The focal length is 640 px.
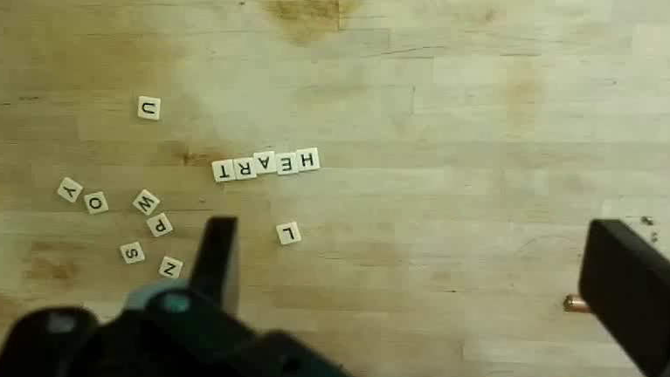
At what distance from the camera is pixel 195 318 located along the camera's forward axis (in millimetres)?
110

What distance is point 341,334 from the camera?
23.94 inches

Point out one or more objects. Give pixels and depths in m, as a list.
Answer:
- tile (264, 162): 0.554 m

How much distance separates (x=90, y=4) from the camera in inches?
20.38

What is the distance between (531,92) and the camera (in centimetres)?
52.0

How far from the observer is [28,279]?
2.007ft

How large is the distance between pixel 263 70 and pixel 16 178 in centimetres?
25.8

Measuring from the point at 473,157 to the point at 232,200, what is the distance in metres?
0.210

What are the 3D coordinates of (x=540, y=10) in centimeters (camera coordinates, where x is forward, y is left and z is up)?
(49.8, -15.5, 13.5)

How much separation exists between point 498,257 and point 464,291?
0.043 metres

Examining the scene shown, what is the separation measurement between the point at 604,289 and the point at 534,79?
1.275 feet

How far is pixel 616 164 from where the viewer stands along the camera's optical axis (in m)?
0.536

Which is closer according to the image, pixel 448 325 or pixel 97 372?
pixel 97 372

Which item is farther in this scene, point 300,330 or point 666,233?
point 300,330

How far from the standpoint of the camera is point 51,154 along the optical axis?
1.855 feet

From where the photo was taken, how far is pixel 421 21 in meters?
0.506

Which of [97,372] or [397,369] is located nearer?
[97,372]

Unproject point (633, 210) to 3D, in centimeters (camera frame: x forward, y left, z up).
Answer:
(54.8, -24.4, -1.8)
